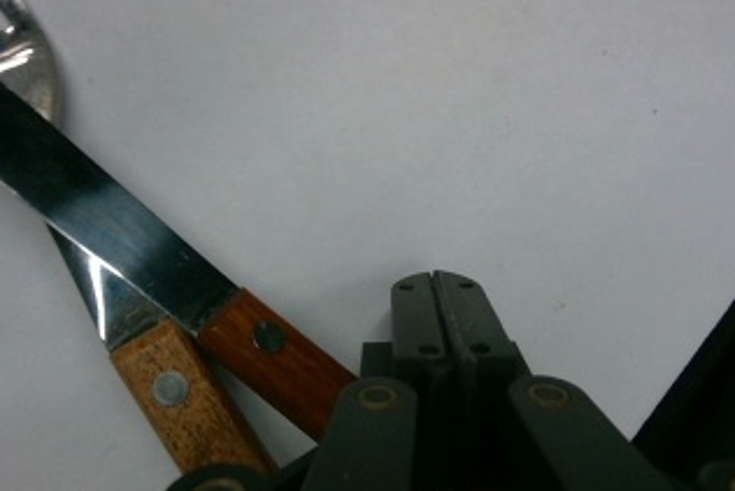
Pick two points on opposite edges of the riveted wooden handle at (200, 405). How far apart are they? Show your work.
Actual span ≈ 1.5 cm
Opposite edges: (159, 433), (225, 389)
Apparent span = √((225 - 159)² + (433 - 389)²) = 79 px
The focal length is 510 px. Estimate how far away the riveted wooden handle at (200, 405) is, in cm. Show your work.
Distance from the camera = focal length · actual span / apparent span = 510 · 1.5 / 79 = 9.7 cm
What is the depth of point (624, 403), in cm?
11.9
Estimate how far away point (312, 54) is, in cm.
11.0
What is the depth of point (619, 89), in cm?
12.6
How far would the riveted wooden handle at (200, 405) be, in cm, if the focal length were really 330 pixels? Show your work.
Distance from the camera = focal length · actual span / apparent span = 330 · 1.5 / 79 = 6.3 cm
